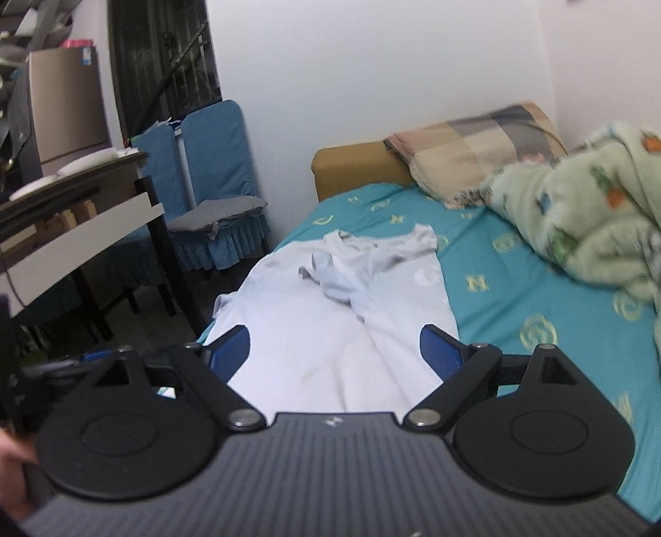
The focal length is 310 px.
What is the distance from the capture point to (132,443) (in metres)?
0.038

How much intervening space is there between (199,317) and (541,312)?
1.035 meters

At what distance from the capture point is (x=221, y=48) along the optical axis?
3.889ft

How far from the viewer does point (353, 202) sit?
103.1cm

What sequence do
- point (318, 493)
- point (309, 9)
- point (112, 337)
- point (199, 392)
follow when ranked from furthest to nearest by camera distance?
point (112, 337), point (309, 9), point (199, 392), point (318, 493)

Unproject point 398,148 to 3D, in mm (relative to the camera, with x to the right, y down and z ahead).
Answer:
(227, -400, 1063)

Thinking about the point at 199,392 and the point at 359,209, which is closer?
the point at 199,392

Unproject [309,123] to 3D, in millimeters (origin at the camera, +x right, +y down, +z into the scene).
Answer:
(-119, -600, 1278)

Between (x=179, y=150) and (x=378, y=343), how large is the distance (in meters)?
1.583

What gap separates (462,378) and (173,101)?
1946mm

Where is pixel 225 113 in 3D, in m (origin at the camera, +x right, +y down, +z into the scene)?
(-0.536, -0.699, 1.304)

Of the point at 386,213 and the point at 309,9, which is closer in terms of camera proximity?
the point at 386,213

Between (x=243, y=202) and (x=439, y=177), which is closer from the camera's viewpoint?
(x=439, y=177)

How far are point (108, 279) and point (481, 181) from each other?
2005 millimetres

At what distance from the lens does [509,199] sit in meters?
0.625

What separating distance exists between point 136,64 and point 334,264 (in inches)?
77.79

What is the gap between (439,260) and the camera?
1.965 feet

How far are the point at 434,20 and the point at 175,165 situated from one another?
57.45 inches

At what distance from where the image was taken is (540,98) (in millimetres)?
981

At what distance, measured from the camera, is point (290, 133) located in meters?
1.321

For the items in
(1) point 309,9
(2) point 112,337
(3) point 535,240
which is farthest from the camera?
(2) point 112,337

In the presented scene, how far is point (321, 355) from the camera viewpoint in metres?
0.397

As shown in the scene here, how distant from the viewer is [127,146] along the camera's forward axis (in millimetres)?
1548
